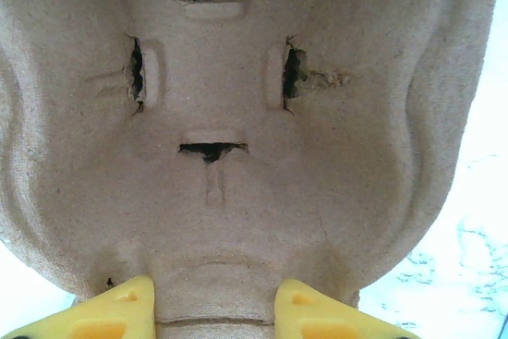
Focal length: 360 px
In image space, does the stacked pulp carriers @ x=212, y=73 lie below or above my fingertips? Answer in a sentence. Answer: In the 2D image, the stacked pulp carriers @ x=212, y=73 is above the fingertips.
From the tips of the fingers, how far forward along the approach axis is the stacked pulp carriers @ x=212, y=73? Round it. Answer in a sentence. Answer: Measured along the approach axis, the fingertips are short of the stacked pulp carriers @ x=212, y=73 by 4 centimeters.
